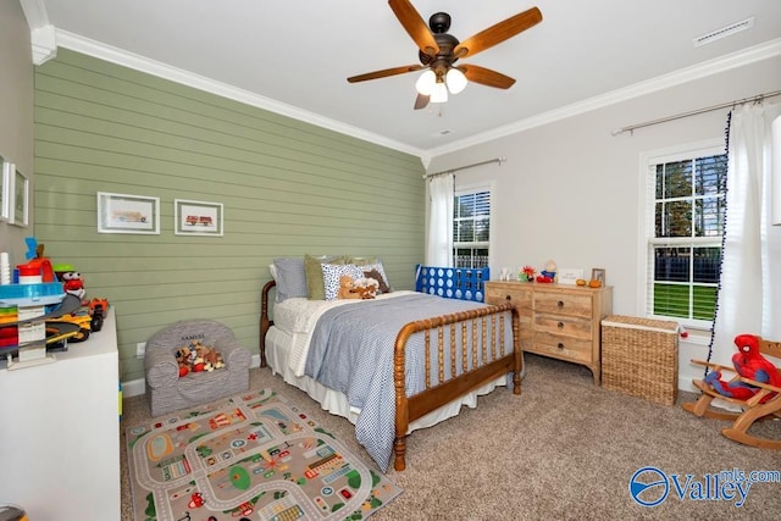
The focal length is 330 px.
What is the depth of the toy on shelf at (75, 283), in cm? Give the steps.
Endpoints: (74, 271), (74, 296)
Physical span: about 16.0 cm
Apparent span = 296 - 271 = 25 px
Distance = focal length * physical span / apparent span = 330 * 16.0 / 25 = 211.2 cm
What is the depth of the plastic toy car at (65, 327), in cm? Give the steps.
Endpoints: (46, 326), (91, 326)
Physical span: about 20.1 cm
Apparent span = 91 - 46 = 45 px
Distance = focal length * physical span / apparent span = 330 * 20.1 / 45 = 147.4 cm
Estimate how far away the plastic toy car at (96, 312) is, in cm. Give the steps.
Endpoints: (96, 297), (96, 332)
Physical span: about 19.8 cm
Apparent span = 332 - 297 = 35 px
Distance = focal length * physical span / apparent span = 330 * 19.8 / 35 = 186.7 cm
